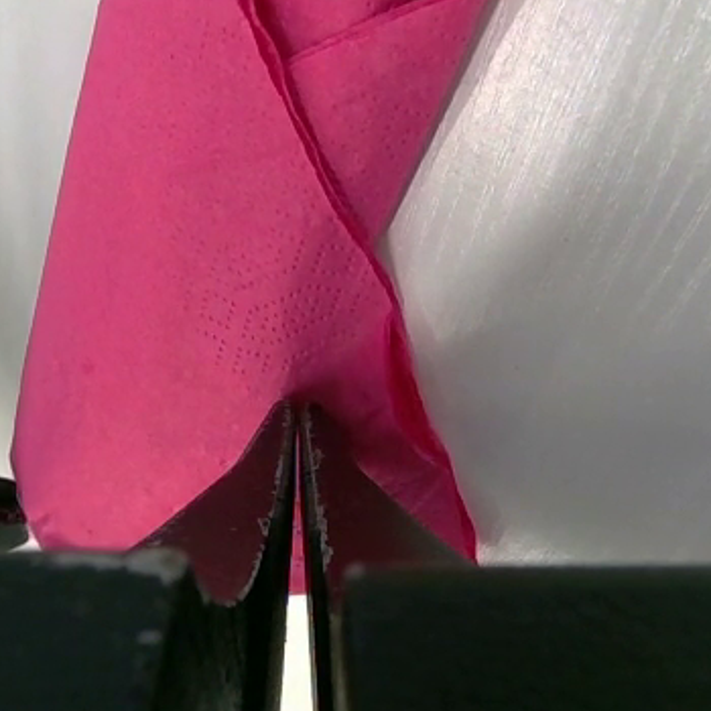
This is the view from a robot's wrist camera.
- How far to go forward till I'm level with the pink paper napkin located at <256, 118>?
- Approx. 2.7 cm.
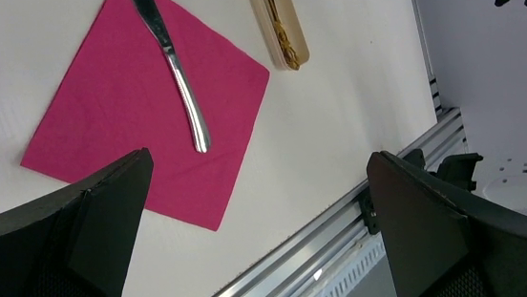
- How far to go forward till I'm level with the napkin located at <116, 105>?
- Approx. 14.0 cm.
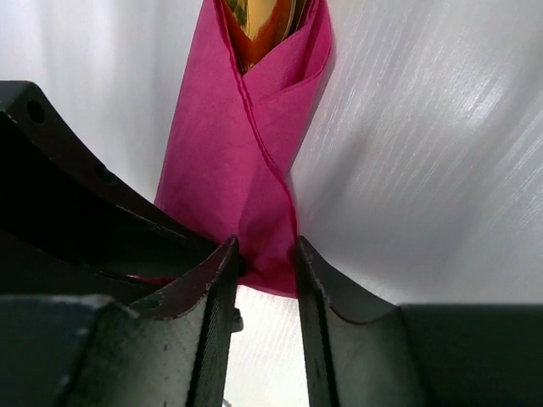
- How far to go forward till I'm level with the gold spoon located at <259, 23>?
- Approx. 4.4 cm.
